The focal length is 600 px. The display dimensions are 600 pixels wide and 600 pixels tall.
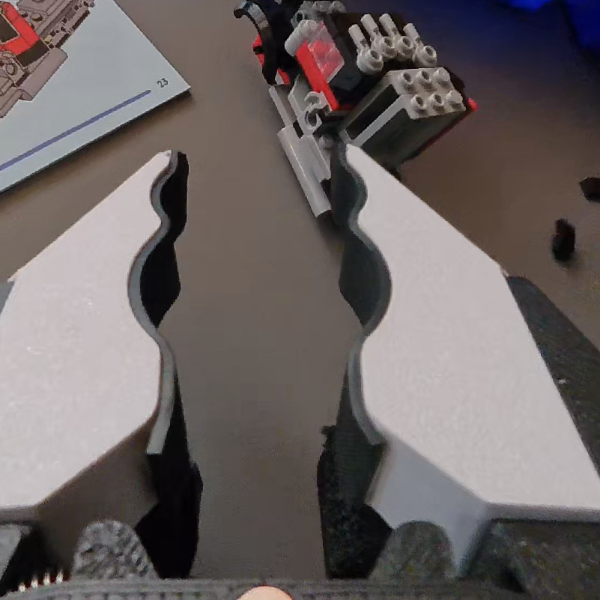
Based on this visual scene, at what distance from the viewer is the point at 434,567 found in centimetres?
6.2

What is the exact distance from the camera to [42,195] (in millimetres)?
155

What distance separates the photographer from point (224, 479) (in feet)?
0.517

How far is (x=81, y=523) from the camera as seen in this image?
6.8 centimetres

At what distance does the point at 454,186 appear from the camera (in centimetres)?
24.2

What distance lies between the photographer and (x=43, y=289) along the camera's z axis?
9.1 cm

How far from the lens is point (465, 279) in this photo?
0.096 metres

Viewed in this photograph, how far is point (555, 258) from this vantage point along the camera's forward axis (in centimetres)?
25.8

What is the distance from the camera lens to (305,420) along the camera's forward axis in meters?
0.174
